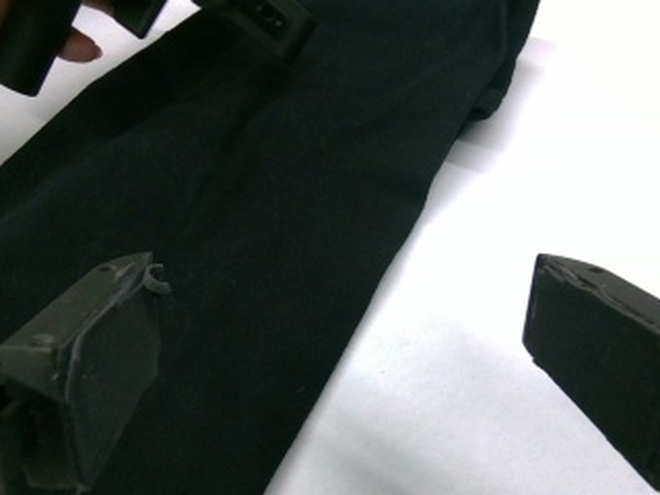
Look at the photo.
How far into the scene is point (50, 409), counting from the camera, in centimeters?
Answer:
5.8 cm
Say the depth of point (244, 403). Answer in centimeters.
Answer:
14.6 cm
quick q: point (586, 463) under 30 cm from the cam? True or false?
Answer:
true
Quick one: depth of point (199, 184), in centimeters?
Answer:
19.3 cm
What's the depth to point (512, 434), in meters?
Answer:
0.140 m
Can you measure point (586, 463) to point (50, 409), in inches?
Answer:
5.6 in
